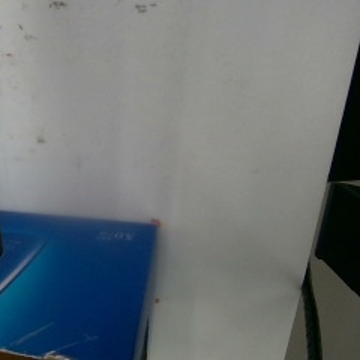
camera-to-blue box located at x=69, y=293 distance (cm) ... 21.2
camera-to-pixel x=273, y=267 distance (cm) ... 32.9
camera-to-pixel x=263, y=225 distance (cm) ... 31.3
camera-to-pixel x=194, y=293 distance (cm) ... 34.1
